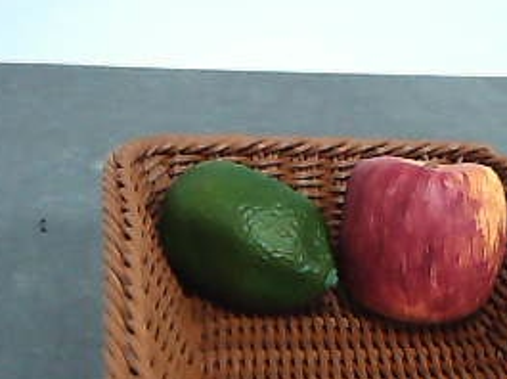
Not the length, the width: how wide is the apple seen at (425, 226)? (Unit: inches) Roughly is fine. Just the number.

3

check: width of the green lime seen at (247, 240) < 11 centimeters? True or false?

true

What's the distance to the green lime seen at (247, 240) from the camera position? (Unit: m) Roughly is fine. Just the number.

0.35

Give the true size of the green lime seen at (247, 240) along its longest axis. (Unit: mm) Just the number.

80

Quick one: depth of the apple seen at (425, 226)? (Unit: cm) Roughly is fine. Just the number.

34

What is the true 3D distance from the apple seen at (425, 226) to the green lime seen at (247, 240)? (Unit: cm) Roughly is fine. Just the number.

7

